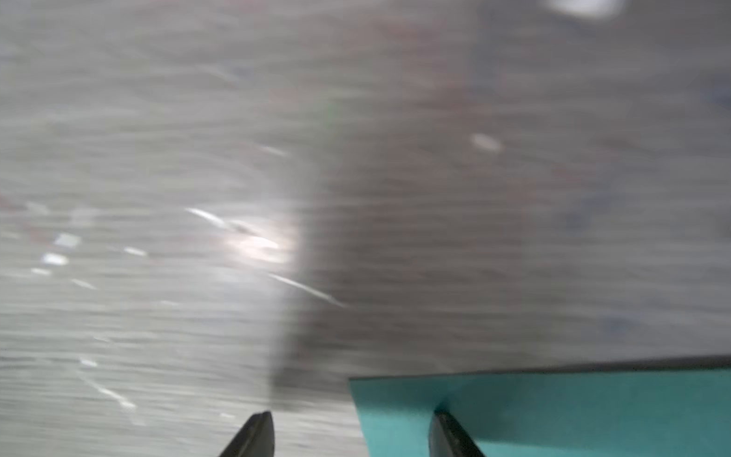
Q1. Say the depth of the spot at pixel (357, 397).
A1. The camera is 0.089 m from the spot at pixel (357, 397).

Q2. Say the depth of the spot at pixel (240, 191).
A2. The camera is 0.067 m from the spot at pixel (240, 191).

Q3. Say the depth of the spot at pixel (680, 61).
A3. The camera is 0.049 m from the spot at pixel (680, 61).

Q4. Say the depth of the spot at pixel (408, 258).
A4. The camera is 0.068 m from the spot at pixel (408, 258).

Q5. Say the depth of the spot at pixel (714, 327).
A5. The camera is 0.066 m from the spot at pixel (714, 327).

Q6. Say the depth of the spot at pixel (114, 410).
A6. The camera is 0.108 m from the spot at pixel (114, 410).

